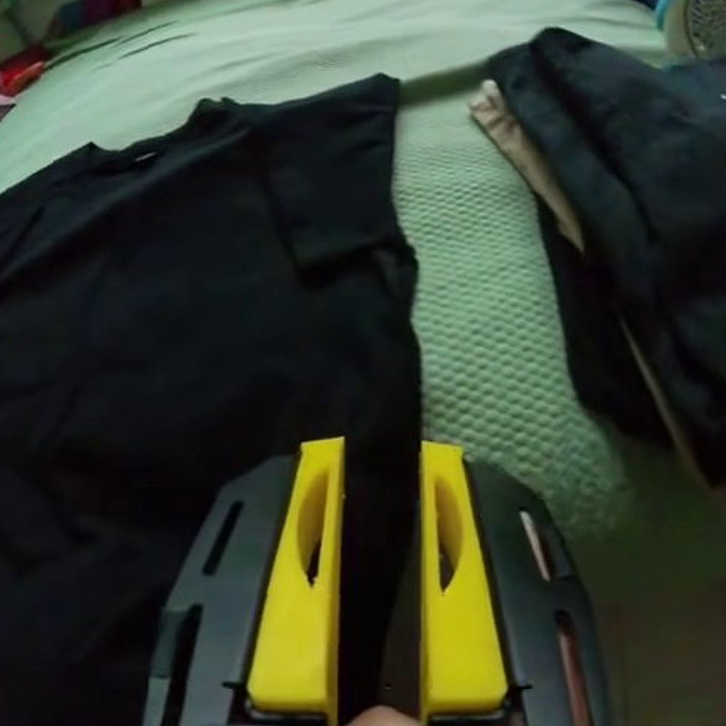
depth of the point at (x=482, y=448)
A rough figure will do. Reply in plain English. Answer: The range from the camera to the point at (x=482, y=448) is 20 centimetres.
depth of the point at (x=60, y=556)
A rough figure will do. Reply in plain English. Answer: The range from the camera to the point at (x=60, y=556) is 18 centimetres.
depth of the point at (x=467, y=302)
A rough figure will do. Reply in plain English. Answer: The range from the camera to the point at (x=467, y=302) is 23 centimetres.
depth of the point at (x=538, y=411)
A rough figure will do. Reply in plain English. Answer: The range from the camera to the point at (x=538, y=411) is 20 centimetres.
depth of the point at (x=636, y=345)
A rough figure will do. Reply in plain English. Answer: The range from the camera to the point at (x=636, y=345) is 17 centimetres.
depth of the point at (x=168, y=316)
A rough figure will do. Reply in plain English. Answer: The range from the camera to the point at (x=168, y=316) is 25 centimetres.
